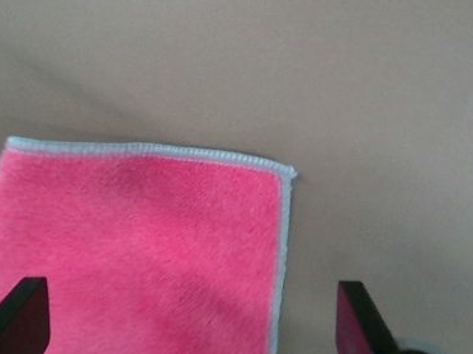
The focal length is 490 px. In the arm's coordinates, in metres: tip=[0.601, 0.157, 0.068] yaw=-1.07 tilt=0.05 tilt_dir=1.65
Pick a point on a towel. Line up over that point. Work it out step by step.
Towel: at (138, 273)
Spot straight below the gripper: (211, 226)
Offset right in the image: about -0.034 m
Offset up in the image: about -0.022 m
Image right, in the arm's axes = (cos(yaw), sin(yaw)) = (cos(-1.07), sin(-1.07)) = (0.480, -0.877)
Image up, in the arm's axes = (-sin(yaw), cos(yaw)) = (0.877, 0.480)
Move = offset right * image right + offset up * image up = -0.034 * (0.480, -0.877) + (-0.022) * (0.877, 0.480) = (-0.036, 0.019) m
Target = tip + move = (0.601, 0.157) + (-0.036, 0.019) = (0.565, 0.176) m
Length of the move = sqrt((-0.036)^2 + 0.019^2) = 0.041 m
Lined up to begin with (within 0.02 m)? 0.041 >= 0.02, so no
